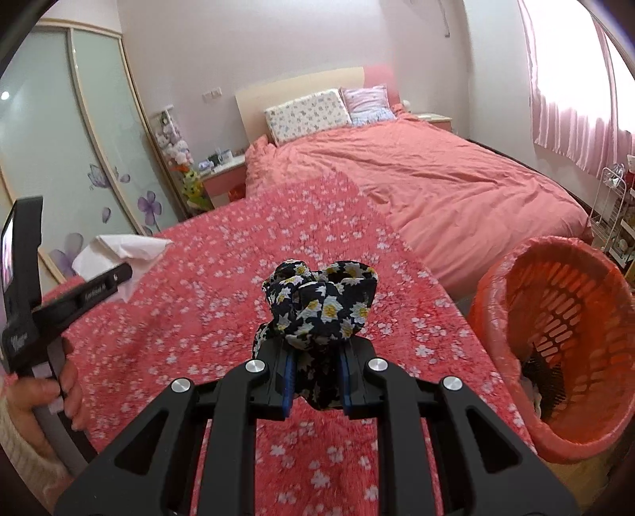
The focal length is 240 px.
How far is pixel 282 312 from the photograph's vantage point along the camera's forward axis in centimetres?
9.1

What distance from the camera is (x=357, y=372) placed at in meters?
0.07

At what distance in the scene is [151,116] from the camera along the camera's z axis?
4.841 feet

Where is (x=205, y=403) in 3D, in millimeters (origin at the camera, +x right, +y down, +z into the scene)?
(-34, 44, 59)

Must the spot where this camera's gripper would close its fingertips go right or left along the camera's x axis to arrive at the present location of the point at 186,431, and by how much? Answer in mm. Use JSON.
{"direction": "left", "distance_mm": 37}

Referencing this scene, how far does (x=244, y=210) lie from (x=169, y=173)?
1.99 metres

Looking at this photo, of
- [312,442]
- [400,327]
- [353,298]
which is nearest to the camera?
[353,298]

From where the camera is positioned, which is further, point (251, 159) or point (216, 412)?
point (251, 159)

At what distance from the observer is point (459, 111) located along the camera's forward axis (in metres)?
2.04

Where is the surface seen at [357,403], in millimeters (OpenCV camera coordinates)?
(11, 41, 61)

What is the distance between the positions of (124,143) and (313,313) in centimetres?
197.1

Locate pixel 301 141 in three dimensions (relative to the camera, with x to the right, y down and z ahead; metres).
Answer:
(-0.122, -0.840, 1.619)

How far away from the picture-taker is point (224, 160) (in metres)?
1.79

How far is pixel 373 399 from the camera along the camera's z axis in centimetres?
6.2

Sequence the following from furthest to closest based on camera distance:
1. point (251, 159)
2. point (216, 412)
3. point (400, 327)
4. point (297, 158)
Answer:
1. point (251, 159)
2. point (297, 158)
3. point (400, 327)
4. point (216, 412)

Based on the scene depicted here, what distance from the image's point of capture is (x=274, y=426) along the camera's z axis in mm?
134

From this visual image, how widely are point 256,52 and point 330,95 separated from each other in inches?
29.60

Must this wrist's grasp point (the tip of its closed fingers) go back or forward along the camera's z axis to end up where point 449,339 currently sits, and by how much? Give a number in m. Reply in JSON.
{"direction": "forward", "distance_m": 0.026}

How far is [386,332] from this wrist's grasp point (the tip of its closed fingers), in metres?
0.07

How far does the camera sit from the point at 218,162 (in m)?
1.81

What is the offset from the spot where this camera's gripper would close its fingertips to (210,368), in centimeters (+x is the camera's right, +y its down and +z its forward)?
(-9.1, 5.6, 4.7)

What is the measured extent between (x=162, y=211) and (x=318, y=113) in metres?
1.47

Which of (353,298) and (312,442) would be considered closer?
(353,298)

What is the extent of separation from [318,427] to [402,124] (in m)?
1.92

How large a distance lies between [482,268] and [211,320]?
58.4 cm

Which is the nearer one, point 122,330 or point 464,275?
point 122,330

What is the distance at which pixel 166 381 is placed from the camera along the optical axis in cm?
17.0
